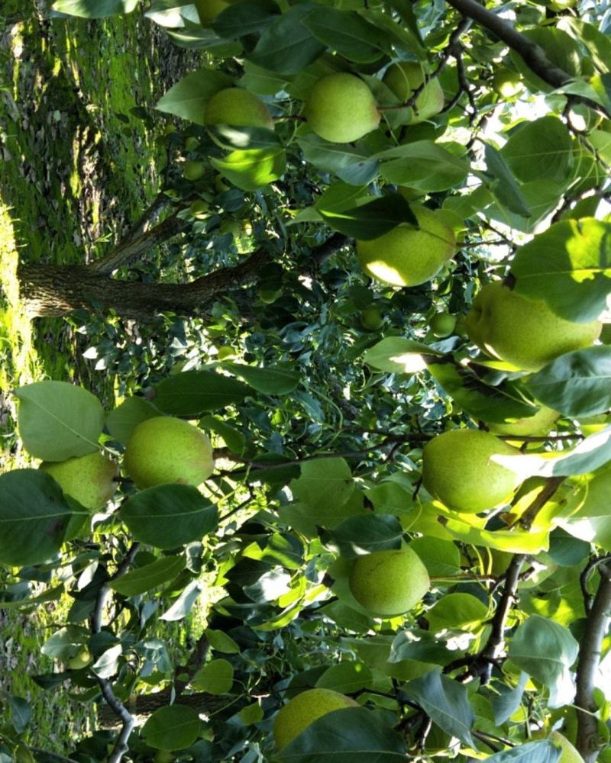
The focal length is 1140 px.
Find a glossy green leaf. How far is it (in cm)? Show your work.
Location: (370, 217)
Opposite edges: (328, 223), (412, 211)
Apparent size = √((412 − 328)² + (223 − 211)²) = 85 px
True size ≈ 6.4 cm
Distance = focal length × true size ÷ apparent size = 1140 × 6.4 ÷ 85 = 85.8 cm
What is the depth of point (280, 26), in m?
0.896
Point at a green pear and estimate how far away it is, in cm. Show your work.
Location: (523, 328)
Opposite edges: (468, 314), (589, 345)
Apparent size = √((589 − 468)² + (345 − 314)²) = 125 px
True size ≈ 9.1 cm
Distance = focal length × true size ÷ apparent size = 1140 × 9.1 ÷ 125 = 83.0 cm
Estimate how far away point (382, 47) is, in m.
0.915
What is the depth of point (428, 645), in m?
0.946
